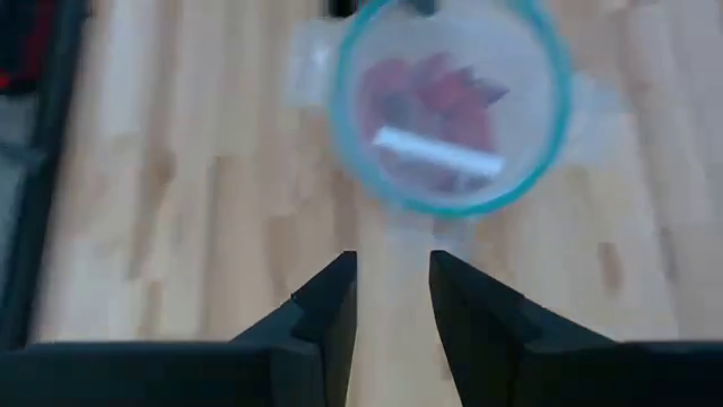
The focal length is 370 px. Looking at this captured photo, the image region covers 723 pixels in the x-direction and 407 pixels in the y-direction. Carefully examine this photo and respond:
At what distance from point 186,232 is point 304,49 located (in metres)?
0.241

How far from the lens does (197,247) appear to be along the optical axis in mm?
376

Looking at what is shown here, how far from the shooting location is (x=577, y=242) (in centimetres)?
31.1

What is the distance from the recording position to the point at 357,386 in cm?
31.3

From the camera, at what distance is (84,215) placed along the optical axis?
412 mm

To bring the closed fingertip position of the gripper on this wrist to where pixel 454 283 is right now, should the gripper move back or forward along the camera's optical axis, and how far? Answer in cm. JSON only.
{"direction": "back", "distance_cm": 2.5}

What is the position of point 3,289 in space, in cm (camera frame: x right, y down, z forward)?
(-38.3, 8.8, 38.5)

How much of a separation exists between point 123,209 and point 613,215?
19.37 inches

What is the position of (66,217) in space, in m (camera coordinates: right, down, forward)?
(-0.343, 0.012, 0.416)

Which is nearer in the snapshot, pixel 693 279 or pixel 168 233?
pixel 693 279

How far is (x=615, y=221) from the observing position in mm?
310

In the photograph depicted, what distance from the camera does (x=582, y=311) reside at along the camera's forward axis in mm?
297

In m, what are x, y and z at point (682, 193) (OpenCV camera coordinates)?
(0.269, -0.011, 0.306)

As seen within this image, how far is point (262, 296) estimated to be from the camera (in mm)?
349

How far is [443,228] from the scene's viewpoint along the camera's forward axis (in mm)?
335

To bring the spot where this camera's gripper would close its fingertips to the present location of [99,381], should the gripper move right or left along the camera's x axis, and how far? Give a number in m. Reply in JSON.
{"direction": "left", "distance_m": 0.036}

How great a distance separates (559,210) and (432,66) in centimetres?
18.7

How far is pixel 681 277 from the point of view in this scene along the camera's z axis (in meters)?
0.290

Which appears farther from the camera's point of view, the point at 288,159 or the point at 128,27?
the point at 128,27

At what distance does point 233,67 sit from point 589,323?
446mm

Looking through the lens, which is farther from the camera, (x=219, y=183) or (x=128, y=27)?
(x=128, y=27)

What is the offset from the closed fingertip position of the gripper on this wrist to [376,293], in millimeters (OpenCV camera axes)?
(1, 59, 221)

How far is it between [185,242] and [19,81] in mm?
312

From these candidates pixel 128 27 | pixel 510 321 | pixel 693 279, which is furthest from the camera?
pixel 128 27

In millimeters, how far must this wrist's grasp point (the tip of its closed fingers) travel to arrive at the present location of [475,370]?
39

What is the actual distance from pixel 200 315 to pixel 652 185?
429 millimetres

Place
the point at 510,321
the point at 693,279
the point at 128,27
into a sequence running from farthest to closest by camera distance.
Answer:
the point at 128,27 > the point at 693,279 > the point at 510,321
